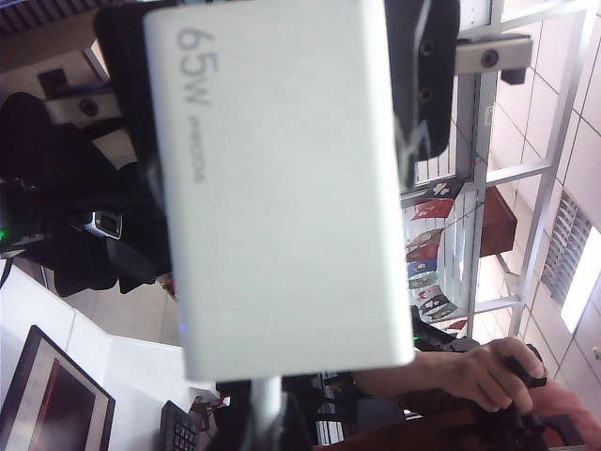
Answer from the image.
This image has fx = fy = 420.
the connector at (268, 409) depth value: 86 millimetres
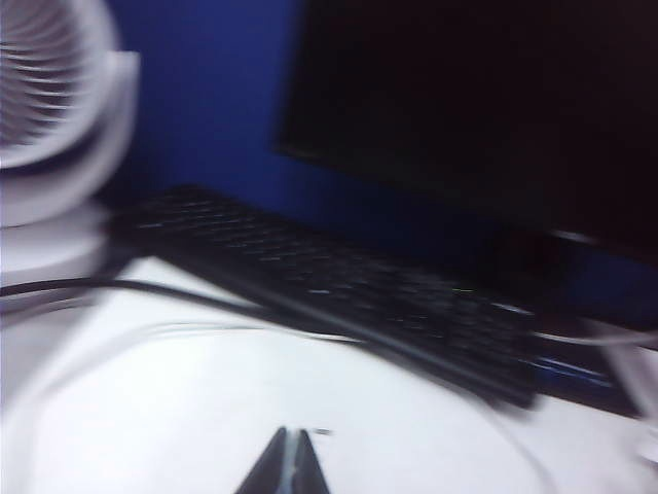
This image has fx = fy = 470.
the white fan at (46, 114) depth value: 376 millimetres
